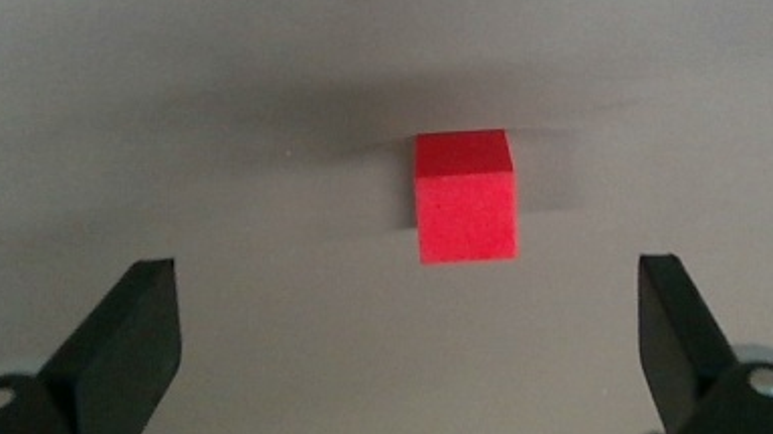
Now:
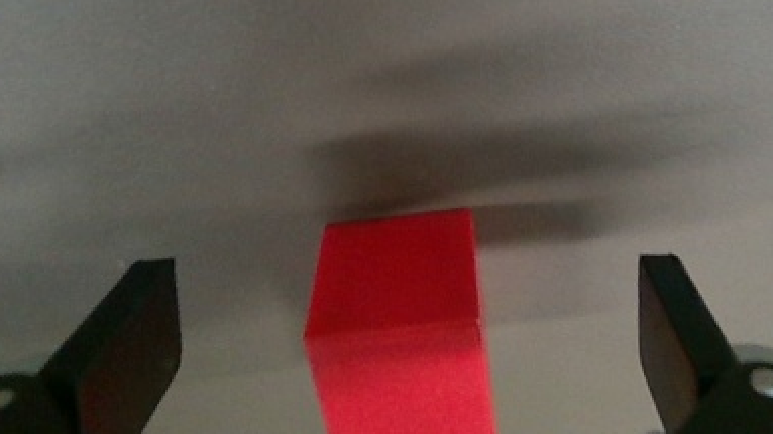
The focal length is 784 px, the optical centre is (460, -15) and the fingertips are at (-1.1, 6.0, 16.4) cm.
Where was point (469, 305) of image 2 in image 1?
[507, 168]
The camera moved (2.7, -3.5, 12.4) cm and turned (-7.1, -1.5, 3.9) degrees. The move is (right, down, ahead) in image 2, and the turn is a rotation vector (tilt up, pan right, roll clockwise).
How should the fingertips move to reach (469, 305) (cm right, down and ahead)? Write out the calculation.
Match in image 1: (507, 168)
Lens distortion: small
Corrected for the turn = (507, 168) rotated by (7.1, 1.5, -3.9) degrees = (535, 64)
Parallax in y = 64 - 305 = -241 px
Pixels from centre = 64 - (-15) = 79 px
Depth = (focal length * move down - pixels from centre * move ahead) / parallax = (784 * (-3.5) - 79 * 12.4) / (-241) = (-2744 - 979.6) / (-241) = -3723.6 / (-241) = 15.5 cm
Right of the camera = (x - centre x) * depth / focal length = (469 - 460) * 15.5 / 784 = 0.2 cm
Down from the camera = (y - centre y) * depth / focal length = (305 - (-15)) * 15.5 / 784 = 6.3 cm
Offset = (right, down, depth) - fingertips = (0.2, 6.3, 15.5) - (-1.1, 6.0, 16.4) = (1.3, 0.3, -0.9) cm
Would closing now pinch that exact spot? yes
